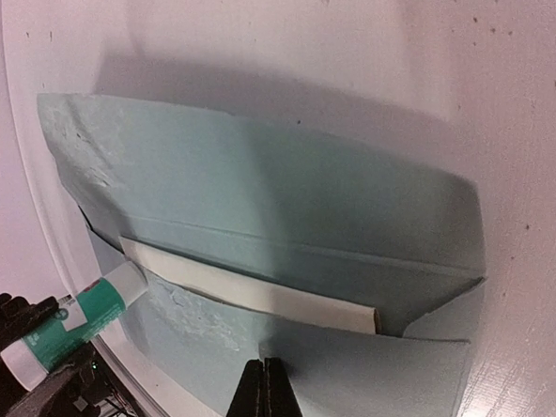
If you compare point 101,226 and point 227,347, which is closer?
point 227,347

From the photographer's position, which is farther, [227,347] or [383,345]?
[227,347]

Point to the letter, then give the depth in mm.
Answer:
[247, 284], 86 mm

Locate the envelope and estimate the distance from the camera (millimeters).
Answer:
[285,200], 67 millimeters

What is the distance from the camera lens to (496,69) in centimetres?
3.4

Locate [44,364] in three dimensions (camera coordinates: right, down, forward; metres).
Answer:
(-0.090, 0.061, 0.092)

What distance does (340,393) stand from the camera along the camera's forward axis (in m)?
0.079

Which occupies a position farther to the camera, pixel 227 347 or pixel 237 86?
pixel 227 347

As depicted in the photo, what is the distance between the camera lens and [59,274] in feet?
1.686

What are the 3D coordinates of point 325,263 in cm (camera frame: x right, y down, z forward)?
(1.0, 1.1, 6.6)

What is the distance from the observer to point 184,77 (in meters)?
0.076

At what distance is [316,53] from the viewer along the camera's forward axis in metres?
0.051

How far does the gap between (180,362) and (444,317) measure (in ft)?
0.501

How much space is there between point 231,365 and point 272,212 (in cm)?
7.9

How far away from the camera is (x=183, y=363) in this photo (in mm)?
158

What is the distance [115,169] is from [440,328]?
122mm

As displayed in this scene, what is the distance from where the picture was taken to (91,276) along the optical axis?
0.248 m

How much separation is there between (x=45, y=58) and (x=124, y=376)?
0.383m

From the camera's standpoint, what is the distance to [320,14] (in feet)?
0.157
